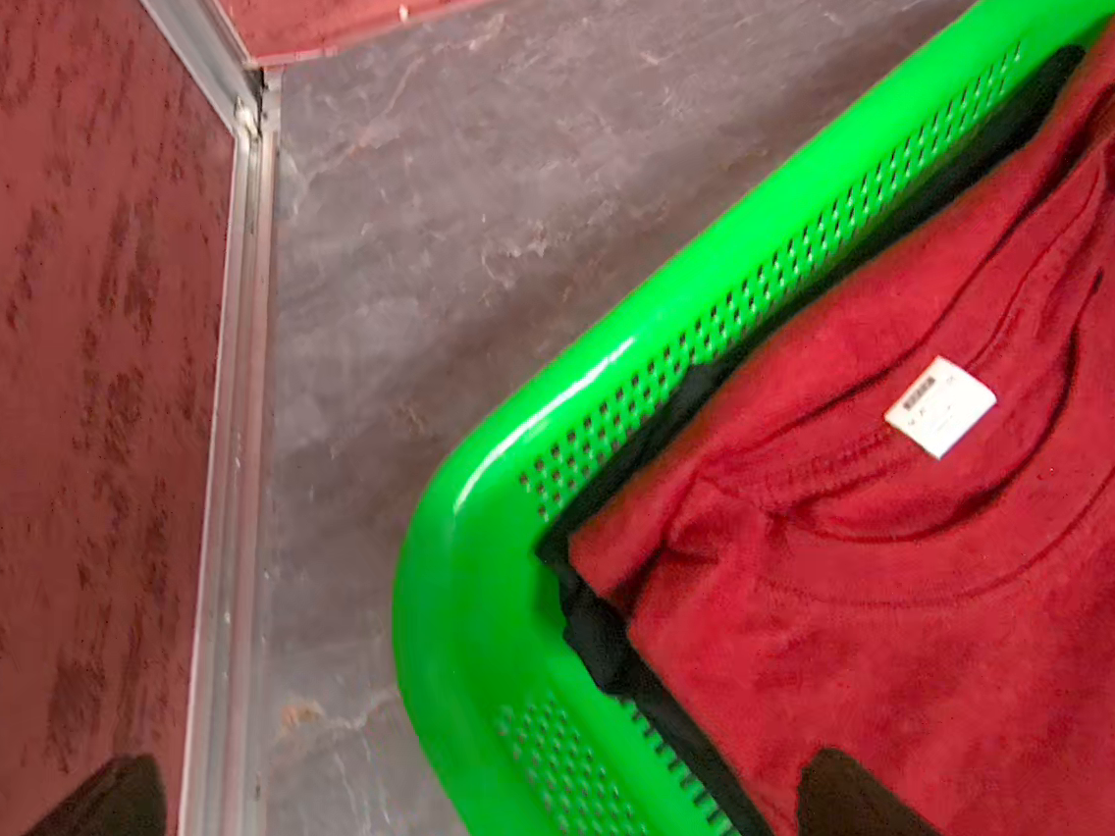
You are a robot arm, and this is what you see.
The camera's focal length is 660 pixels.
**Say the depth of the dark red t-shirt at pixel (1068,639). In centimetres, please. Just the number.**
19.7

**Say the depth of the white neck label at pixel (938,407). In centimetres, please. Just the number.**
22.0

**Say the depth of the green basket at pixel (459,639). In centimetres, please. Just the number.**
20.2

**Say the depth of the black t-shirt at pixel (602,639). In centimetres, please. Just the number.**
23.5

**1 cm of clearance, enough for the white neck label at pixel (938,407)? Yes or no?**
No

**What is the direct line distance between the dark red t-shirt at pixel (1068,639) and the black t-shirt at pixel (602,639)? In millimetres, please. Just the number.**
139

